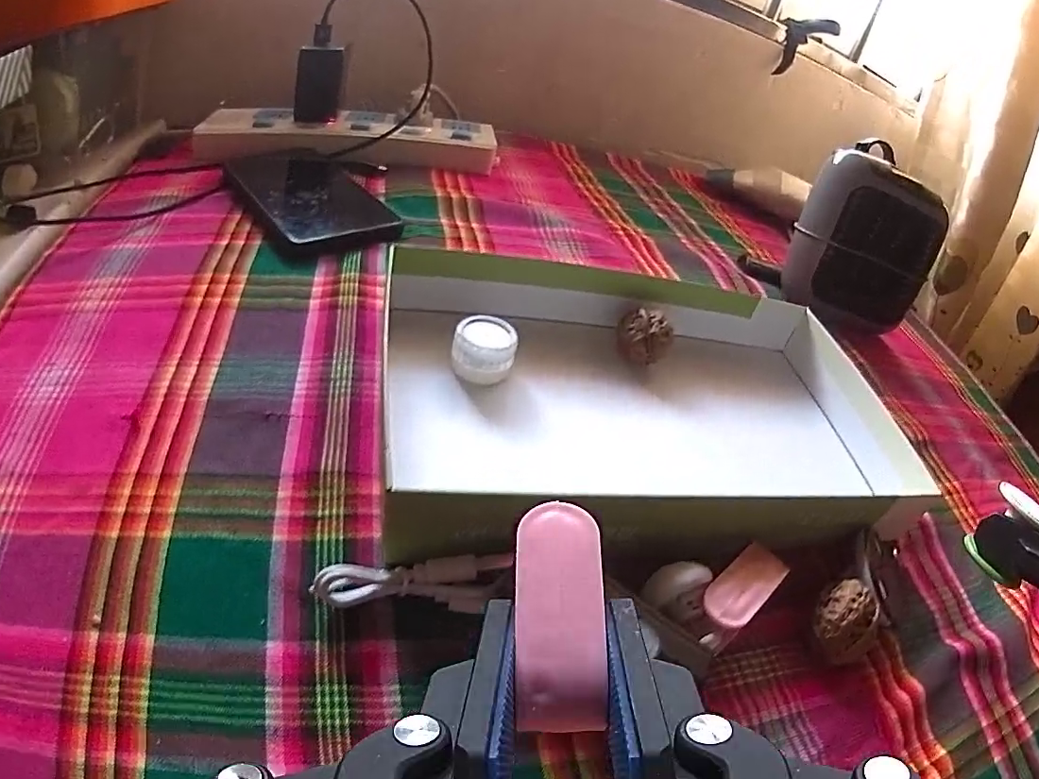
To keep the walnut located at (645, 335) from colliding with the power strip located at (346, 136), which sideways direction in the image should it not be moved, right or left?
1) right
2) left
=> 2
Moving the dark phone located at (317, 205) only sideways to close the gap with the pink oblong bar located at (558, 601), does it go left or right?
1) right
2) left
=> 1
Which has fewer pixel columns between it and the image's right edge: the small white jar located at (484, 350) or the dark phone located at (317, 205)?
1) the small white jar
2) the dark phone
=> 1
